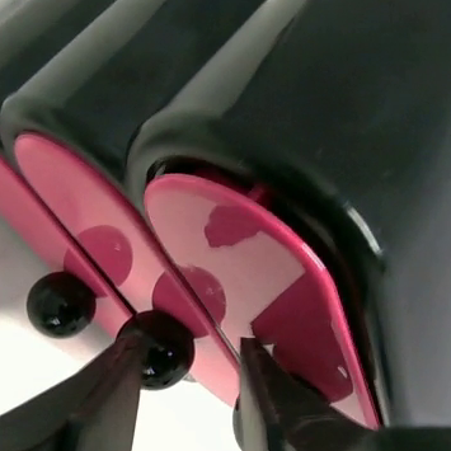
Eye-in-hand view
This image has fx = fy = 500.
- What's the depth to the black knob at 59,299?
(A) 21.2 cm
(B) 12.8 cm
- (A) 21.2 cm
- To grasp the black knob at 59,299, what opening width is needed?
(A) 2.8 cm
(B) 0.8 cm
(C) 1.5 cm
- (A) 2.8 cm
